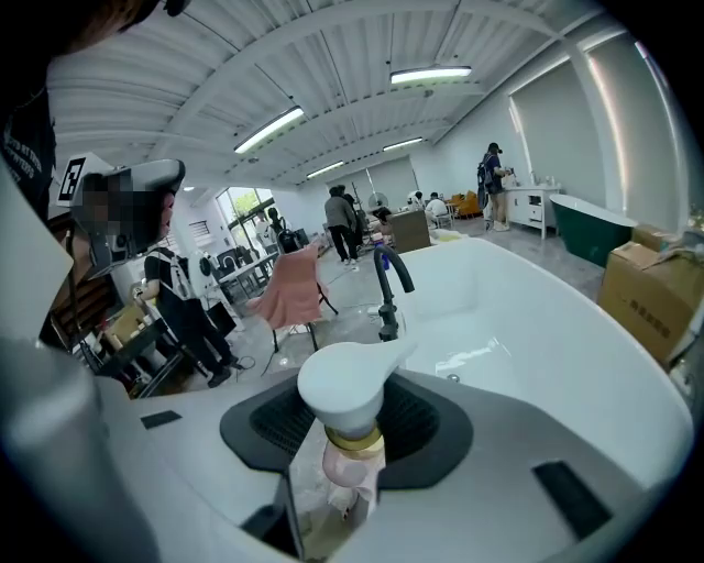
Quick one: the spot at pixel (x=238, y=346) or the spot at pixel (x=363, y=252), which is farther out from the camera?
I think the spot at pixel (x=363, y=252).
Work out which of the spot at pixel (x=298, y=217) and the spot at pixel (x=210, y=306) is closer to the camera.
That's the spot at pixel (x=210, y=306).
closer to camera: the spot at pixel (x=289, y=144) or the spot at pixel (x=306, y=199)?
Closer: the spot at pixel (x=289, y=144)
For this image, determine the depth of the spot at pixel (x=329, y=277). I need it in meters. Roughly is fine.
Looks like 3.1m.
